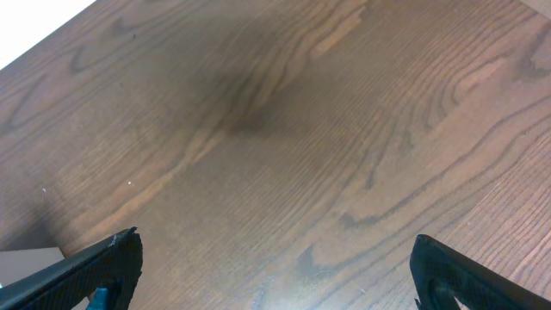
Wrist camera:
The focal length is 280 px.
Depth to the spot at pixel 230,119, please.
392 mm
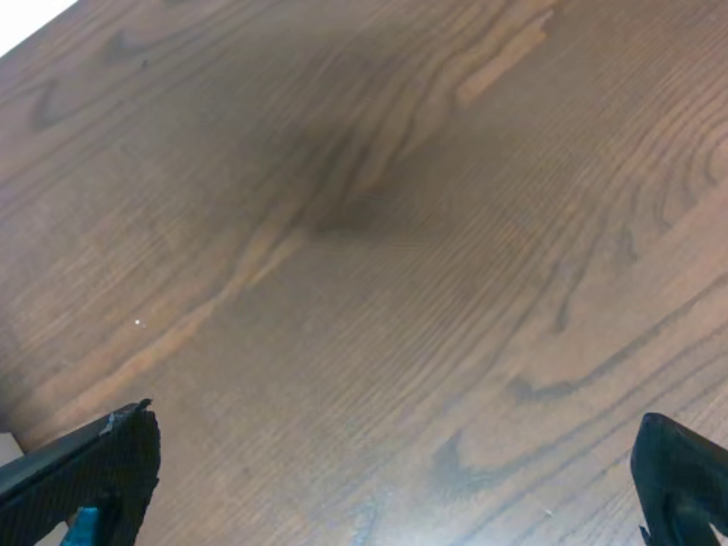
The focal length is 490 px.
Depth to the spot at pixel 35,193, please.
437 mm
